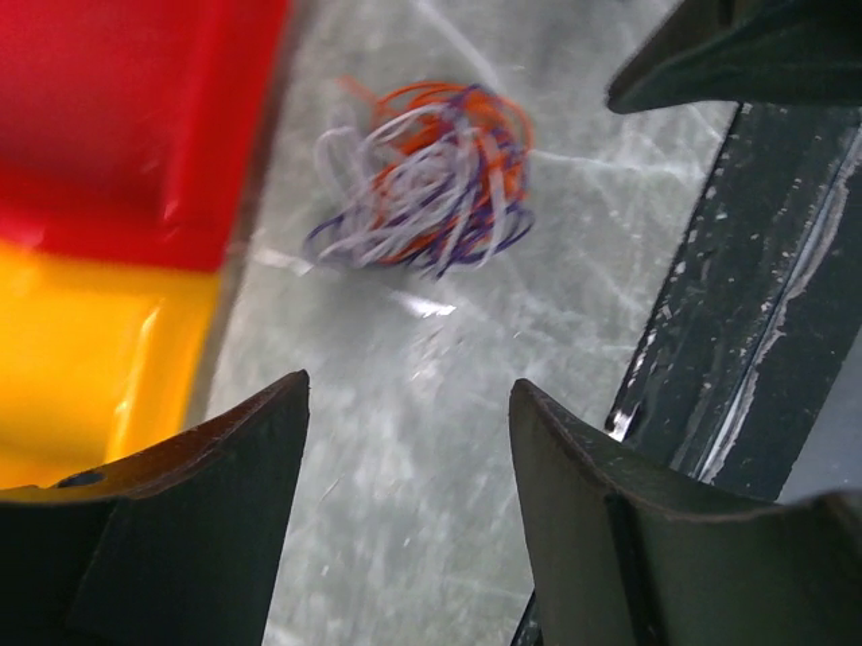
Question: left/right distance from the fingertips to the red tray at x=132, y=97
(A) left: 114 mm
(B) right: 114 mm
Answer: (A) left: 114 mm

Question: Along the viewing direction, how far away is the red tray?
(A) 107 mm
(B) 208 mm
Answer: (B) 208 mm

